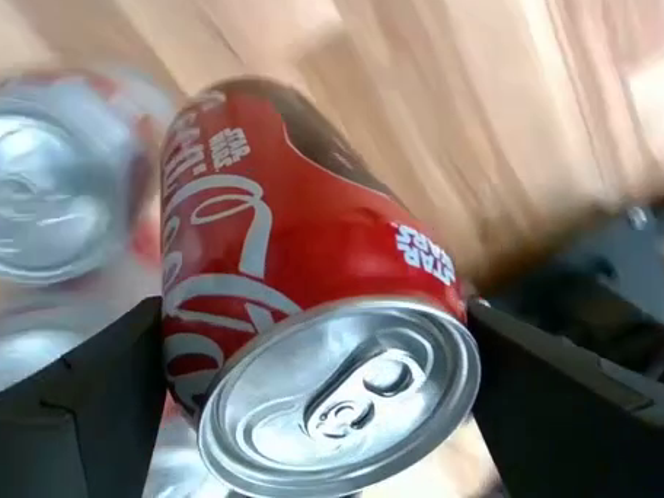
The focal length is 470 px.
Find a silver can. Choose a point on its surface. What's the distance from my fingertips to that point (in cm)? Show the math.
Where the fingertips would meet: at (323, 316), depth ≈ 10.9 cm
Silver can: at (342, 396), depth ≈ 8.9 cm
Forward = object depth - fingertip depth = 8.9 - 10.9 = -2.0 cm
Right of the fingertips ≈ 0.2 cm
Down from the fingertips ≈ 1.2 cm
Total distance = √(forward² + right² + down²) = √((-2.0)² + 0.2² + 1.2²) = 2.3 cm
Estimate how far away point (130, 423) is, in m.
0.078
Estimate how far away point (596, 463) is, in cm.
6.4
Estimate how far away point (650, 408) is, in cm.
6.0
